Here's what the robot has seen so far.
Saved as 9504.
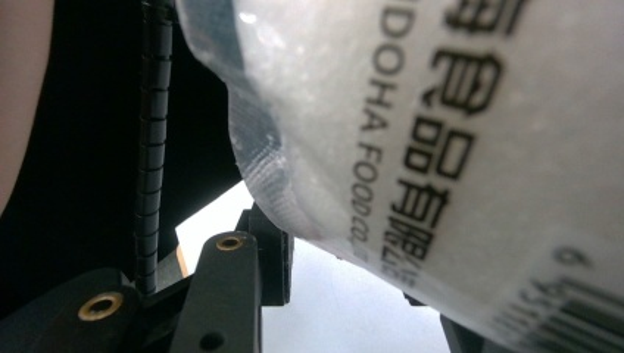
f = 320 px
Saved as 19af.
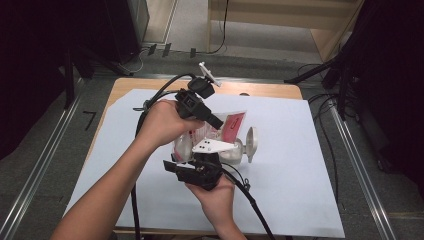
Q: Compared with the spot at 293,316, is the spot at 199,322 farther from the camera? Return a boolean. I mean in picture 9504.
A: False
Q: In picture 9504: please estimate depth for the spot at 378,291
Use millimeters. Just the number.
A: 240
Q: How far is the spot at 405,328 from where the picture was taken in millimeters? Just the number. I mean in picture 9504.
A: 214
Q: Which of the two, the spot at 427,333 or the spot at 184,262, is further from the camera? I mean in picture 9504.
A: spot at 184,262
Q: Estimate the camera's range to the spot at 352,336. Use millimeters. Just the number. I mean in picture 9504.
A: 225
